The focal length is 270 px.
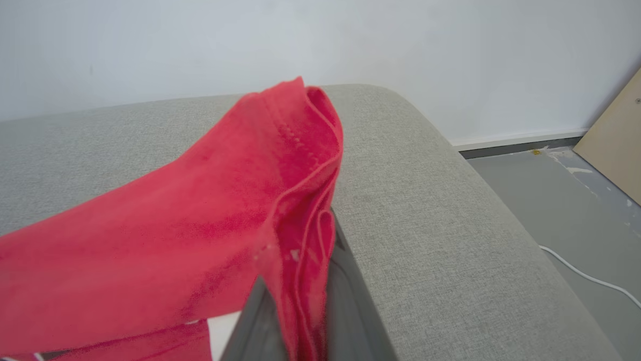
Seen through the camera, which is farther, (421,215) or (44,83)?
(44,83)

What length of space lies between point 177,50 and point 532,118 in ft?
2.77

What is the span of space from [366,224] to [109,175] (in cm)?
24.8

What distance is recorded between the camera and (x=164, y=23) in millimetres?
420

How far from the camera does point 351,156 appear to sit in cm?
27.9

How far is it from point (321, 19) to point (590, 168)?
3.146 feet

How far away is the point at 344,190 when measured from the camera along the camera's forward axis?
0.793 ft

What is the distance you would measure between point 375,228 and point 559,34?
0.69 m

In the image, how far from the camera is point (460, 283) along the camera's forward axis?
18.0 cm

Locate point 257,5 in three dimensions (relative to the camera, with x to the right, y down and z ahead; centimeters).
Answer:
(-9.9, -27.7, 43.2)

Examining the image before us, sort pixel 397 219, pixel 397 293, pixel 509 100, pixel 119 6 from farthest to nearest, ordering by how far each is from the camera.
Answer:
pixel 509 100 > pixel 119 6 > pixel 397 219 > pixel 397 293

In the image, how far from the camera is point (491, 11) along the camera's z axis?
507 millimetres

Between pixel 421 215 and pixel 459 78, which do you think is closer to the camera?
pixel 421 215

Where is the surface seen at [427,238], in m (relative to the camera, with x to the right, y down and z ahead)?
(0.086, 0.047, 0.206)

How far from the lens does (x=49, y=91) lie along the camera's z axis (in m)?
0.44

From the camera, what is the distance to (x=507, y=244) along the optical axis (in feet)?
0.68

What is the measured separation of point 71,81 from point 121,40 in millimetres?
120

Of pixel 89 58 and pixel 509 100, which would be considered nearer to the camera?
pixel 89 58

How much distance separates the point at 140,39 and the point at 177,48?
5.4cm

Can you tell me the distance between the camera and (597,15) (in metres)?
0.55

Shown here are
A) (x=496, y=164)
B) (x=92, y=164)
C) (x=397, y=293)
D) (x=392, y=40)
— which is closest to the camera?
(x=397, y=293)

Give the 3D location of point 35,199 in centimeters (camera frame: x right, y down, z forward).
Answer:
(-25.9, 1.7, 22.3)

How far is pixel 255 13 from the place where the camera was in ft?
1.44
